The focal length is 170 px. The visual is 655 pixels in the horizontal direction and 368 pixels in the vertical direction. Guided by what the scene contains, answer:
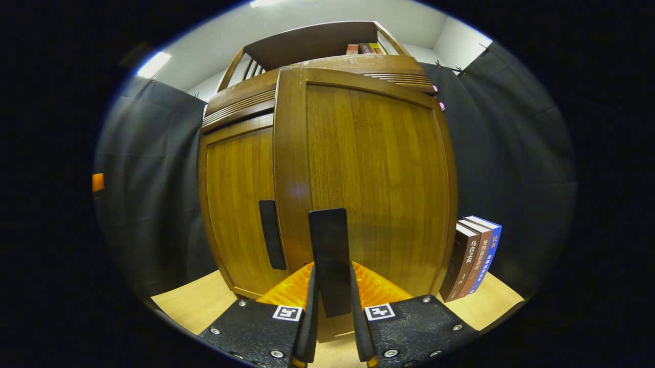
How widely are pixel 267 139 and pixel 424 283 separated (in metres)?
0.47

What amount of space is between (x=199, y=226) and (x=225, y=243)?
0.77m

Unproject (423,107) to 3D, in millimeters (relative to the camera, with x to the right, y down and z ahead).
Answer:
(155, -149, 204)

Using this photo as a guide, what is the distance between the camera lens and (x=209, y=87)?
3.044 ft

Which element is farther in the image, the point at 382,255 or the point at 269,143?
the point at 269,143

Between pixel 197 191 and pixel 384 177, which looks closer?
pixel 384 177

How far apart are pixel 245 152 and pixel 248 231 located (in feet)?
0.65

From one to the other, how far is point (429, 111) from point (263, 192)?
1.163ft

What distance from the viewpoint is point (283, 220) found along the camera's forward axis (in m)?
0.16

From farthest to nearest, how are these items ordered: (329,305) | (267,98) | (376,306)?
(267,98) > (329,305) > (376,306)

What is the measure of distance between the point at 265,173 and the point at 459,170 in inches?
36.51

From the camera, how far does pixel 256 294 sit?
35.3 centimetres

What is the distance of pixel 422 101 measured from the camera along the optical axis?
7.97 inches

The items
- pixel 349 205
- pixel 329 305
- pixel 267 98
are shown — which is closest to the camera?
pixel 329 305

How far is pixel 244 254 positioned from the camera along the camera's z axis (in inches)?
13.43

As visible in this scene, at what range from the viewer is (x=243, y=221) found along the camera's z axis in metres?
0.33

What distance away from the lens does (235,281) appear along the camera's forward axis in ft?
1.22

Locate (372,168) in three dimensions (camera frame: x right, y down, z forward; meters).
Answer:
(0.053, -0.026, 0.190)

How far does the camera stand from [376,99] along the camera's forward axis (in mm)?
183

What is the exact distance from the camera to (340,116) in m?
0.17

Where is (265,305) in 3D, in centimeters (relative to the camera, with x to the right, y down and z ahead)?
(-3.5, 7.4, 6.3)

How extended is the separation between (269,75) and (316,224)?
41.6 cm
